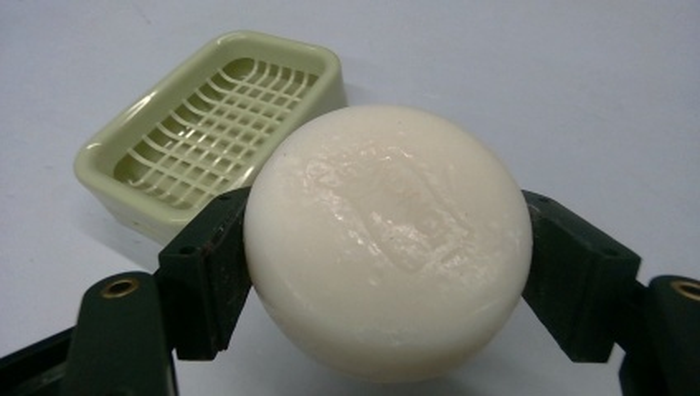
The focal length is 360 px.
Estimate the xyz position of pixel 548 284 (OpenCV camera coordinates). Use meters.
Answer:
(0.044, 0.019, 0.079)

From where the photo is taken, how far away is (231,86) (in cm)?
20.4

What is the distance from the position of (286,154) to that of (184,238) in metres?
0.03

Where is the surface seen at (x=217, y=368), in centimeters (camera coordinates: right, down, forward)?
(-4.9, 6.4, 13.3)

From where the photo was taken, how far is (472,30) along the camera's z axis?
24.2 centimetres

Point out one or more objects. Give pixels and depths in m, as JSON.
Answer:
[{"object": "round white soap bar", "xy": [388, 240], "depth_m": 0.069}]

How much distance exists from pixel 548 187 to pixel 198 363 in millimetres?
167

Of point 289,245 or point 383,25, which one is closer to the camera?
point 289,245

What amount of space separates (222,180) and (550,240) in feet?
0.44

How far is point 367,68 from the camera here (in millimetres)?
228

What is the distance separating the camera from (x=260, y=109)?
0.20m

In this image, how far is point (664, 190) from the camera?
0.16m

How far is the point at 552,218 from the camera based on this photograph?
79 mm

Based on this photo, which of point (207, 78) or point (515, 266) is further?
point (207, 78)

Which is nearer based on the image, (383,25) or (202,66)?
(202,66)

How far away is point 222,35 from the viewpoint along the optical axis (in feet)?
0.67

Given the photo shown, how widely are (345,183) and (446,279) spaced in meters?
0.03

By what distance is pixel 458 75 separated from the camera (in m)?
0.22
